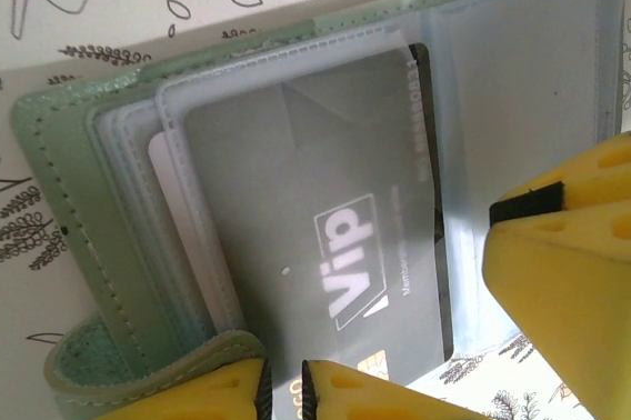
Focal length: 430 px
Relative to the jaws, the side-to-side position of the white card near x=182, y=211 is 0.8in to the left.
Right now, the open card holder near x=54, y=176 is 2.4in from the gripper tips.
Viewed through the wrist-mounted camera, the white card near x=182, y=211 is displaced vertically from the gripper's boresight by 1.5in up.
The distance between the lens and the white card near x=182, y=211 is 3.1in.
